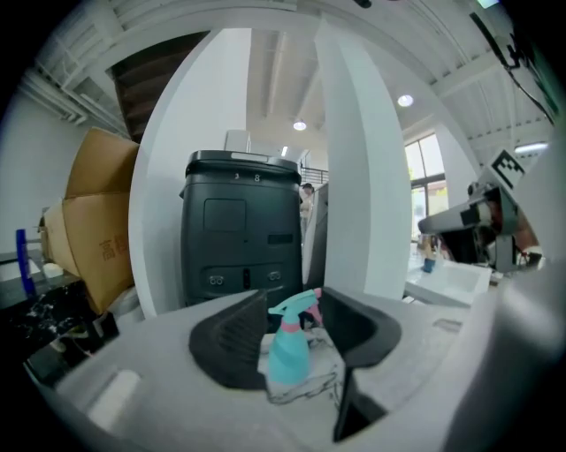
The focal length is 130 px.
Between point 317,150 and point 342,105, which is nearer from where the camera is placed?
point 342,105

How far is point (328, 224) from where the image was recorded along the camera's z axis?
0.533 meters

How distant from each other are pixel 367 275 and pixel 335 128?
0.542 meters

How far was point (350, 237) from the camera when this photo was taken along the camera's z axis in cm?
39.2

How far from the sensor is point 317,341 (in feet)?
0.837

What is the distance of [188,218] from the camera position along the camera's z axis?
0.436 m

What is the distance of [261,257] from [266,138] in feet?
20.955

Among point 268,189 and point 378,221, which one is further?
point 268,189

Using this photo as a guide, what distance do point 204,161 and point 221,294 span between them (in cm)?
50.4

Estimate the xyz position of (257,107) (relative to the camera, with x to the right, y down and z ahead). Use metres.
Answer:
(-1.150, -4.395, 3.964)

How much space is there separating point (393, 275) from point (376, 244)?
0.476 ft

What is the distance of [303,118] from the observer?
4.648m

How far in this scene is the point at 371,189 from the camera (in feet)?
1.020

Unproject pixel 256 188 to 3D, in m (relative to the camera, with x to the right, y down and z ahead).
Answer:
(-0.129, -0.143, 0.510)

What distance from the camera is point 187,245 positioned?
0.433m

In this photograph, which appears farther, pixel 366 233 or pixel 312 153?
pixel 312 153

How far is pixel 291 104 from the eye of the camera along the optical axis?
3992 mm
